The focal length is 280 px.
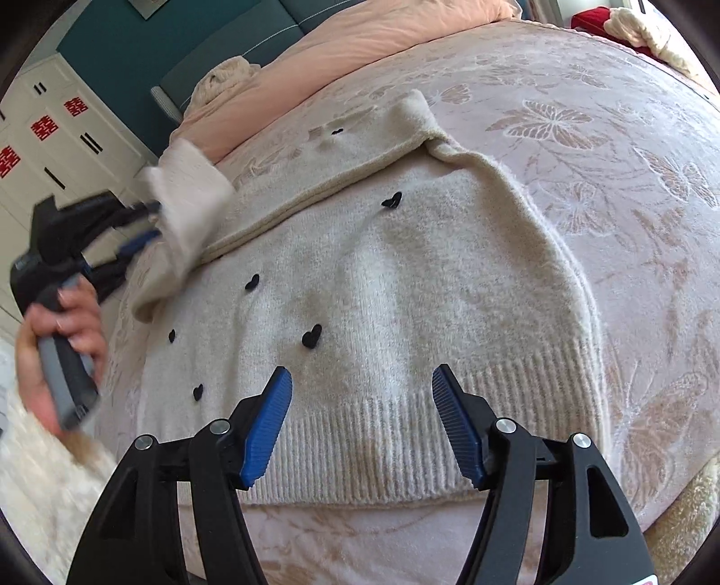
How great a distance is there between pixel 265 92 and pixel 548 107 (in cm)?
79.3

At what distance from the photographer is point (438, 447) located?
0.128 metres

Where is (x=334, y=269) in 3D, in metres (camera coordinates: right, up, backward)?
(-0.022, 0.028, -0.227)

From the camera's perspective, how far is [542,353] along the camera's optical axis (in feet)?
0.399

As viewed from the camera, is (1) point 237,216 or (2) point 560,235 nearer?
(2) point 560,235

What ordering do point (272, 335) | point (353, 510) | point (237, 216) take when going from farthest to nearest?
point (237, 216)
point (272, 335)
point (353, 510)

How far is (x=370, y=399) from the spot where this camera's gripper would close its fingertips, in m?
0.036

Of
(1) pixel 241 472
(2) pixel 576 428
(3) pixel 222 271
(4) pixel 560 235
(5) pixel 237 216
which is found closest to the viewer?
(1) pixel 241 472

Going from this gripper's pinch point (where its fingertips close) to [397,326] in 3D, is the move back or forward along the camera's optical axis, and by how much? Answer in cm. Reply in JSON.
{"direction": "forward", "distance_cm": 4.5}

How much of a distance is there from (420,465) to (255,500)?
125 millimetres

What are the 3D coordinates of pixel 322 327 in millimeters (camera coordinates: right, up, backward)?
(-29, -18, -202)

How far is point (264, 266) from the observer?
28.1 cm

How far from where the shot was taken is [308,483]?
146 millimetres

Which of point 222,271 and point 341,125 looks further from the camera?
point 341,125

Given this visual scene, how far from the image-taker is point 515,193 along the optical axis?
17.0cm

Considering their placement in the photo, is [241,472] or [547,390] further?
[547,390]

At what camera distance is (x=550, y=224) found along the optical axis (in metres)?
0.167

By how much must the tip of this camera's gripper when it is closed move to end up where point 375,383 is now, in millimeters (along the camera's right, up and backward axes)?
(7, -11, -33)

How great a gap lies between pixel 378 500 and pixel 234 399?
144 mm

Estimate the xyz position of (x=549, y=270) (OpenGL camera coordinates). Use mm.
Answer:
(112, 20, -138)

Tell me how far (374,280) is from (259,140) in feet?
2.267

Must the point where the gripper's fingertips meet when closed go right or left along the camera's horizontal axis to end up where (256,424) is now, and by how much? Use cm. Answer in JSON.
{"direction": "left", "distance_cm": 3.4}

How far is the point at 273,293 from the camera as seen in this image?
251mm

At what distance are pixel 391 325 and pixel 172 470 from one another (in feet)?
0.478

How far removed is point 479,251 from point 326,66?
0.880m

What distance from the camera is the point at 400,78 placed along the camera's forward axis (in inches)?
18.46

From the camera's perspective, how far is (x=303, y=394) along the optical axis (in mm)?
182
